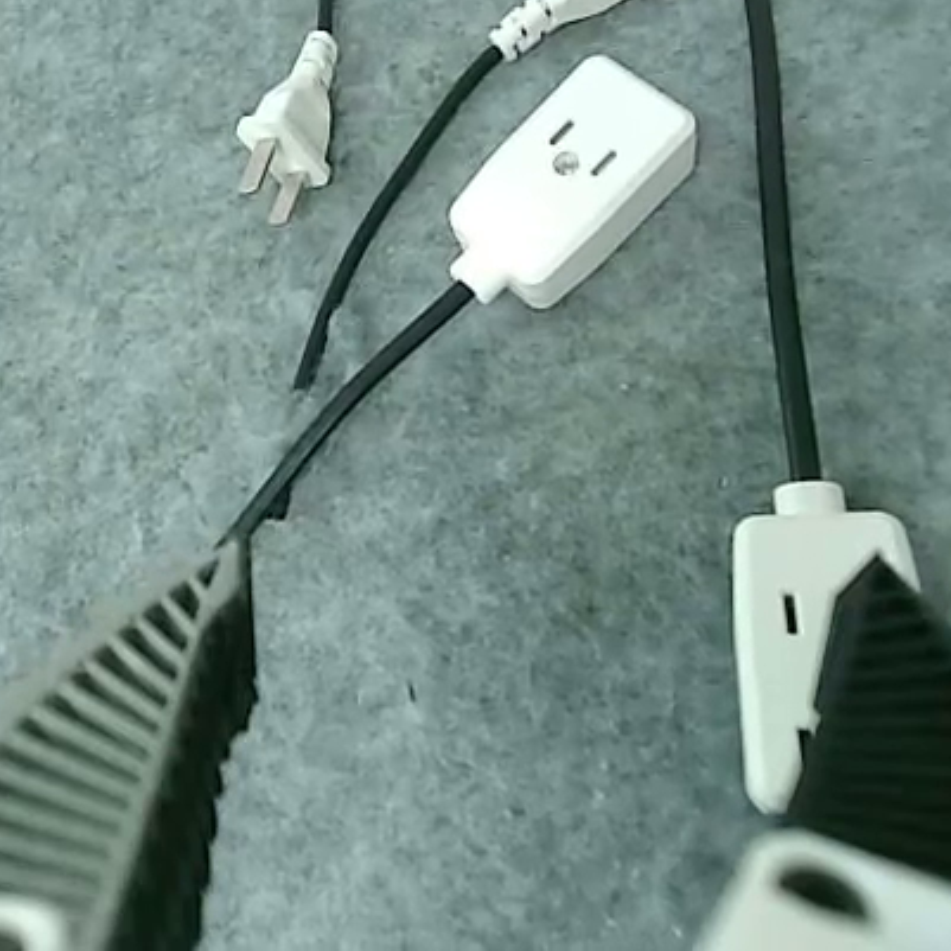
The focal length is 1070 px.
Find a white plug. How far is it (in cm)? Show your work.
Pixel: (603, 150)
Endpoints: (472, 287), (660, 92)
Apparent span = sqrt((660 - 472)**2 + (287 - 92)**2) = 271 px
Physical span ~ 5.7 cm
Depth = focal length * physical span / apparent span = 1070 * 5.7 / 271 = 22.5 cm
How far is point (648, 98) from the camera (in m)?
0.229
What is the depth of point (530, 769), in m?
0.206
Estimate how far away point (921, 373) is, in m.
0.212
